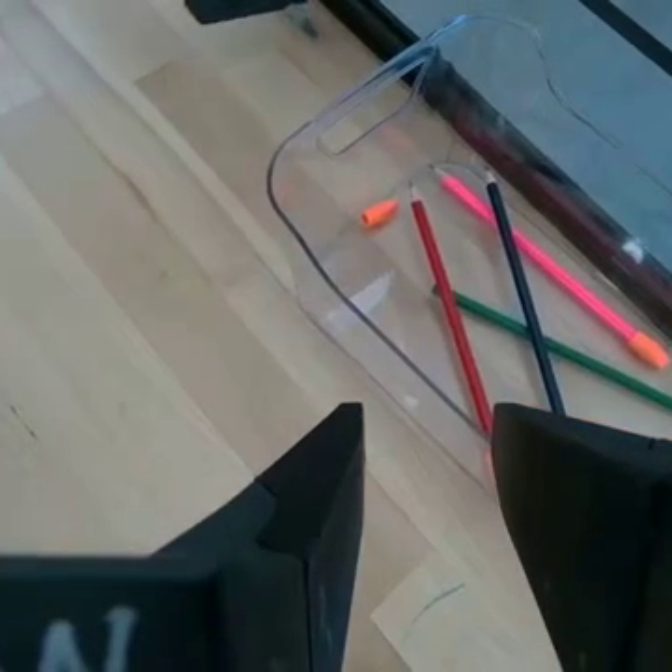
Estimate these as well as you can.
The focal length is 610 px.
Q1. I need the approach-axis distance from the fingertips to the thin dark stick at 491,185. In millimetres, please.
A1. 295 millimetres

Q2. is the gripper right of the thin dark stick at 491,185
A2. No

